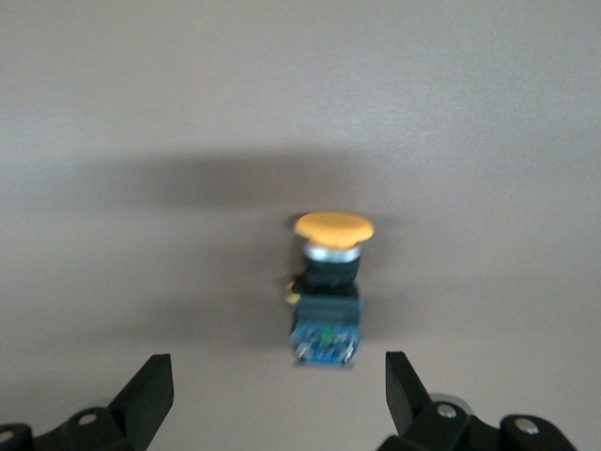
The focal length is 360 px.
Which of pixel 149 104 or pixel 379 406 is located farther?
pixel 379 406

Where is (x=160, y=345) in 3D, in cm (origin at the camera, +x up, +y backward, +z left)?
(-7.1, -21.6, 8.5)

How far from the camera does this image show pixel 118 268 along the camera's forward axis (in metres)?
0.206

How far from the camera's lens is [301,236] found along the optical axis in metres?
0.201

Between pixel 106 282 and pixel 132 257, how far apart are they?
0.022 metres

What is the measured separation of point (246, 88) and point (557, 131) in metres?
0.163

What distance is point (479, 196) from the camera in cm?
19.5

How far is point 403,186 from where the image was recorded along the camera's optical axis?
195 mm

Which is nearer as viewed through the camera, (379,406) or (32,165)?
(32,165)

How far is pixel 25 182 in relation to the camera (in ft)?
0.643

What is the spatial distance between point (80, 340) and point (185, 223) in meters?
0.099

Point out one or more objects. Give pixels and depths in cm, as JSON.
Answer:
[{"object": "button", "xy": [328, 287], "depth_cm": 18.7}]

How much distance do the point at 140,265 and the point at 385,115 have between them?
0.516 ft

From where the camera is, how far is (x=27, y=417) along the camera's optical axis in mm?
227

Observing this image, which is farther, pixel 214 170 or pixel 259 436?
pixel 259 436

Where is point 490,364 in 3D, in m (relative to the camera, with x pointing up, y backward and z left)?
(-0.082, -0.216, -0.113)

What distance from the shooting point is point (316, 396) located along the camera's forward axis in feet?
0.728

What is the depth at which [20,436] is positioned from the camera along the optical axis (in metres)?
0.096
